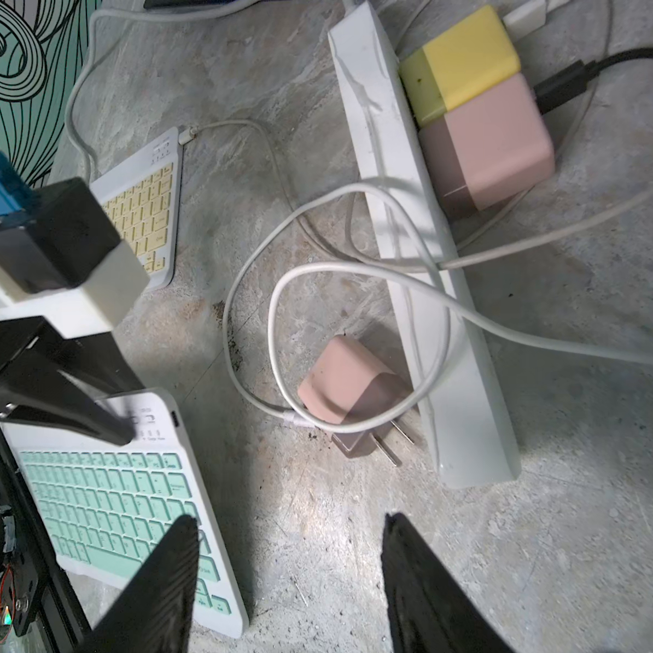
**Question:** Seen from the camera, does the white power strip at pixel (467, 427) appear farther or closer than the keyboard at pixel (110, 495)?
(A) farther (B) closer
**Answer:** B

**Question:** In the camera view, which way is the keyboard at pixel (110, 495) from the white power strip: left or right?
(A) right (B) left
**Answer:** B

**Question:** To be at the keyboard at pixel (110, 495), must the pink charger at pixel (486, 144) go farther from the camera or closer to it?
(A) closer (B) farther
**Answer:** B

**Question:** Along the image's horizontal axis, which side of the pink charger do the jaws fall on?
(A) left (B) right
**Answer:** A

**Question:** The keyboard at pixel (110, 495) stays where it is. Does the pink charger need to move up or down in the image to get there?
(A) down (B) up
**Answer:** A

